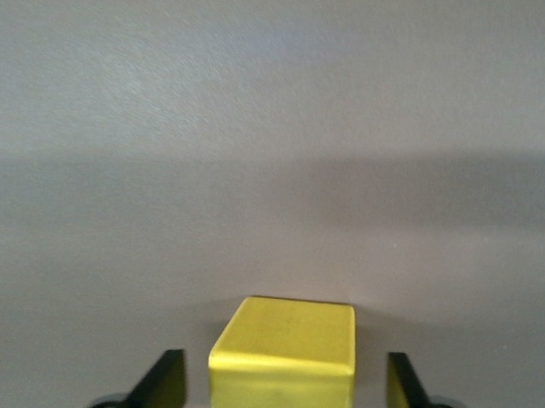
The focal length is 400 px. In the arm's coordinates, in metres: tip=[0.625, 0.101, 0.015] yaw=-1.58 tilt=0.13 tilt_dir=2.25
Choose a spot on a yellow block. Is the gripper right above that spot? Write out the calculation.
Yellow block: at (284, 385)
Going straight down, the gripper lands at: (289, 366)
Offset right in the picture ~ 0.004 m
Offset up in the picture ~ 0.014 m (measured parallel to the ground, though from here the point appears below the landing spot)
Picture right, in the arm's axes = (cos(yaw), sin(yaw)) = (cos(-1.58), sin(-1.58)) = (-0.009, -1.000)
Picture up, in the arm's axes = (-sin(yaw), cos(yaw)) = (1.000, -0.009)
Move = offset right * picture right + offset up * picture up = 0.004 * (-0.009, -1.000) + 0.014 * (1.000, -0.009) = (0.014, -0.004) m
Goal = tip + move = (0.625, 0.101) + (0.014, -0.004) = (0.639, 0.097) m
Length of the move = sqrt(0.014**2 + (-0.004)**2) = 0.015 m
Lined up (within 0.02 m)? 0.015 < 0.02, so yes
